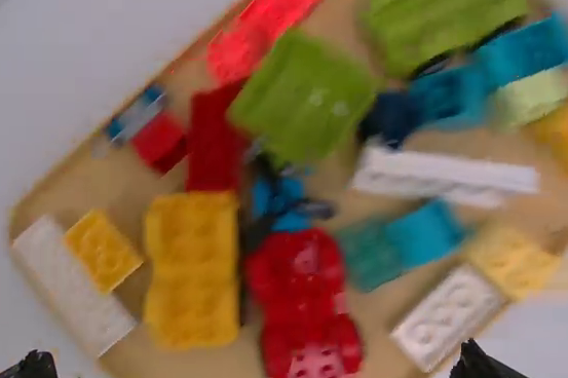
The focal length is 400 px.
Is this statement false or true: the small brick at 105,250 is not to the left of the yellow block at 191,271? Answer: false
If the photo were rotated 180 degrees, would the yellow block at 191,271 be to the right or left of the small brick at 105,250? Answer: left
